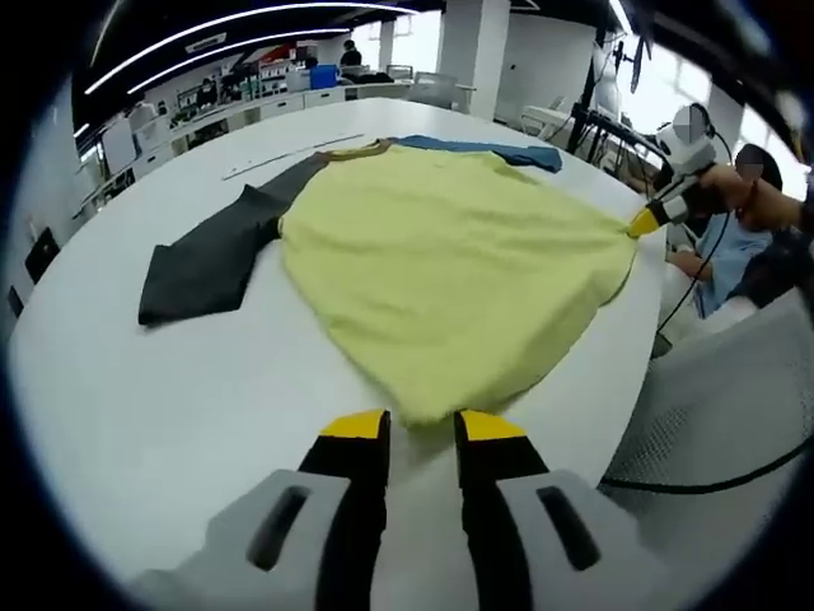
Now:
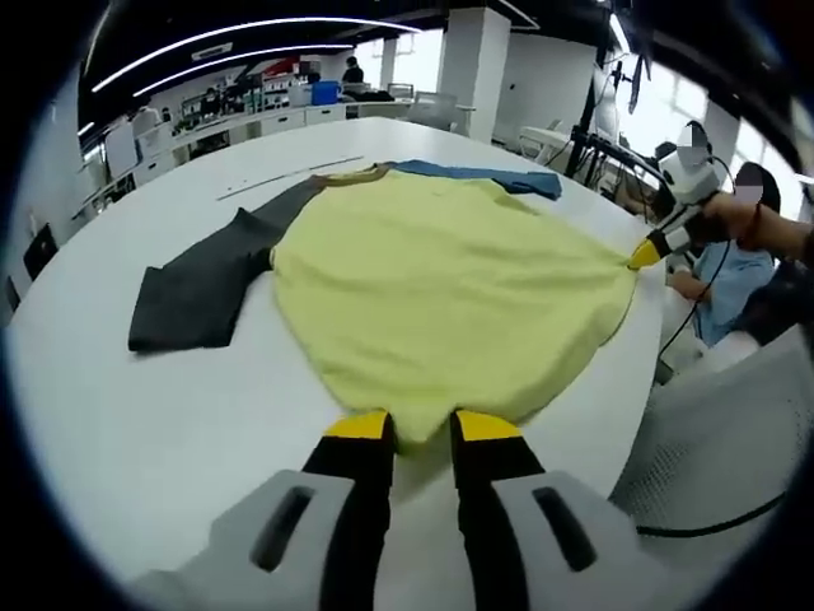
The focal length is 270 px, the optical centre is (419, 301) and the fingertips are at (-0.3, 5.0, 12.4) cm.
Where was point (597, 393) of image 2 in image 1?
[597, 356]
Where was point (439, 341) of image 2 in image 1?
[442, 296]
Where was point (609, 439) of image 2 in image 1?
[609, 409]
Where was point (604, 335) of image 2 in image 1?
[604, 296]
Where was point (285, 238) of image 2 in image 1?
[292, 209]
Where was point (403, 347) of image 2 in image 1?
[407, 301]
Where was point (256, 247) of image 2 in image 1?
[264, 217]
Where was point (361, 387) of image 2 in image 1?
[366, 338]
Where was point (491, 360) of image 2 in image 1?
[493, 317]
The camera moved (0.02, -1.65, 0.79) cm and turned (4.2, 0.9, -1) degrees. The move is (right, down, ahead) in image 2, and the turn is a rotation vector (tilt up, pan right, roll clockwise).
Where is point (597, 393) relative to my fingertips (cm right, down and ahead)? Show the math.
Same point in image 1: (597, 356)
Lens distortion: too large to triangulate
Estimated depth ~ 15.6 cm
Right of the camera ~ 12.9 cm
Down from the camera ~ 6.7 cm
Offset = (right, down, depth) - fingertips = (12.9, 6.7, 15.6) - (-0.3, 5.0, 12.4) = (13.2, 1.7, 3.2) cm
Between the fingers? no
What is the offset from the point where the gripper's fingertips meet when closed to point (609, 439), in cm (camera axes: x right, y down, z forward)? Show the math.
Same point in image 1: (609, 409)
Lens distortion: too large to triangulate
Estimated depth ~ 13.0 cm
Right of the camera ~ 12.9 cm
Down from the camera ~ 9.3 cm
Offset = (right, down, depth) - fingertips = (12.9, 9.3, 13.0) - (-0.3, 5.0, 12.4) = (13.2, 4.3, 0.6) cm
Between the fingers? no
